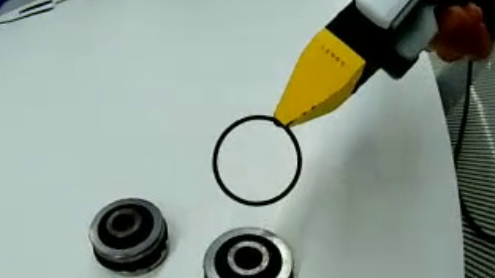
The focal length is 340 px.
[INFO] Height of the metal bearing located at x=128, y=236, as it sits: 2.2 cm
